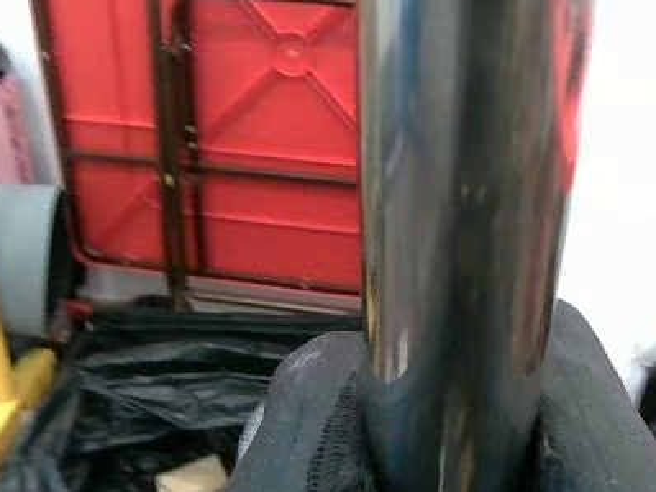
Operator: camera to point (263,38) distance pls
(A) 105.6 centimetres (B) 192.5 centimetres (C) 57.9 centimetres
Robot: A
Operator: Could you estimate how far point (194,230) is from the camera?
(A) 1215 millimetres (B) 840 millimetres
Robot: A
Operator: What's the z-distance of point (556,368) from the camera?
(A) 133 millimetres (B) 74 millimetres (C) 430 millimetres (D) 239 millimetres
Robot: B
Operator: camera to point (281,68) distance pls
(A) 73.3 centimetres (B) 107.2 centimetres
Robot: B
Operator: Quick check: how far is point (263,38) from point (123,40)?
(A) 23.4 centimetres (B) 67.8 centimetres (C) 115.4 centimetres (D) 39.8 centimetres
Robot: A
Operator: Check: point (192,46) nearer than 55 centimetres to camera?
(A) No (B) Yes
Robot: A
